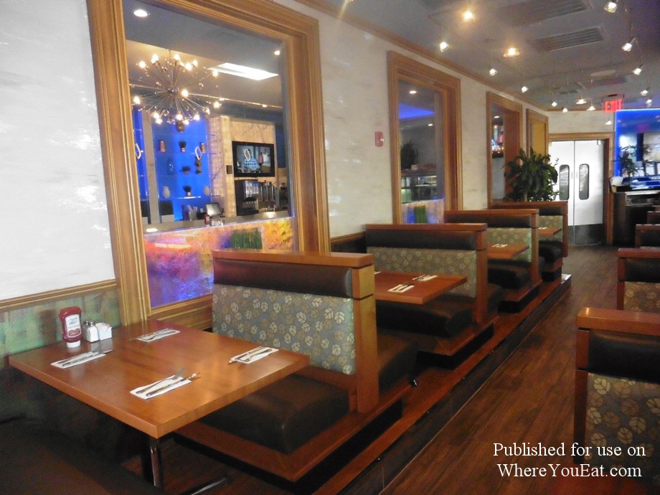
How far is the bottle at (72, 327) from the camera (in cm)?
222.0
